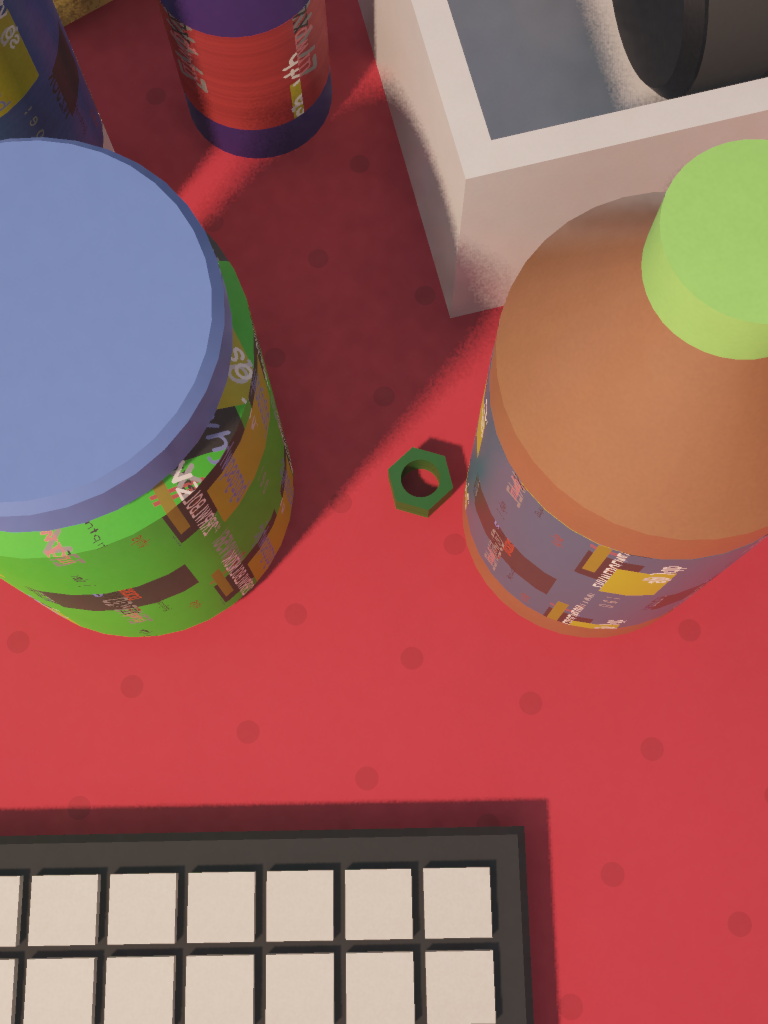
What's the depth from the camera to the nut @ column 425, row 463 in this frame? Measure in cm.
The depth at the nut @ column 425, row 463 is 32.0 centimeters.
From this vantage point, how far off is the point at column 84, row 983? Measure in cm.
The point at column 84, row 983 sits 27.5 centimeters from the camera.
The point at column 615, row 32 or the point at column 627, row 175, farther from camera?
Comparing how far the point at column 615, row 32 and the point at column 627, row 175 are from the camera, the farther is the point at column 615, row 32.
